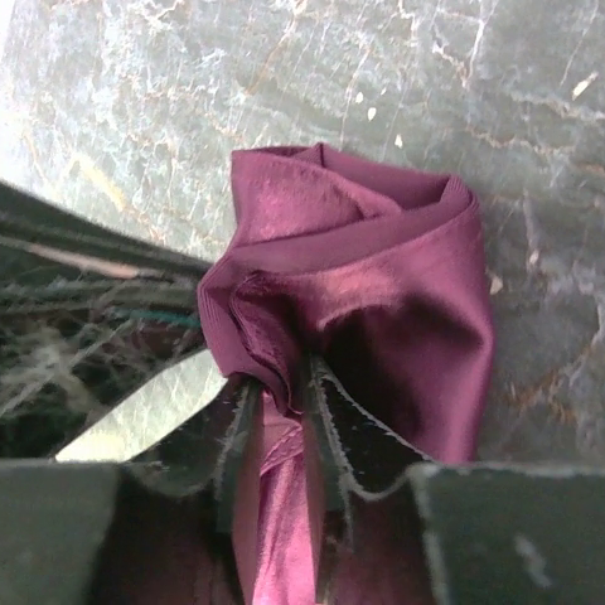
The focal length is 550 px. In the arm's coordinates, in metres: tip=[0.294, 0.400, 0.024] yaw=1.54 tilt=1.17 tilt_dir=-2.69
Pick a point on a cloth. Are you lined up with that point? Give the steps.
Cloth: at (344, 277)
Where the gripper would land if it went straight down: (282, 365)
Offset right in the picture ≈ 0.036 m
Offset up in the picture ≈ 0.020 m
Picture right, in the arm's axes = (cos(yaw), sin(yaw)) = (cos(1.54), sin(1.54)) = (0.031, 1.000)
Picture up, in the arm's axes = (-sin(yaw), cos(yaw)) = (-1.000, 0.031)
Move = offset right × picture right + offset up × picture up = 0.036 × (0.031, 1.000) + 0.020 × (-1.000, 0.031) = (-0.019, 0.037) m
Target = tip + move = (0.294, 0.400) + (-0.019, 0.037) = (0.275, 0.437) m
Length of the move = √((-0.019)² + 0.037²) = 0.042 m
Lined up (within 0.02 m)? 0.042 ≥ 0.02, so no
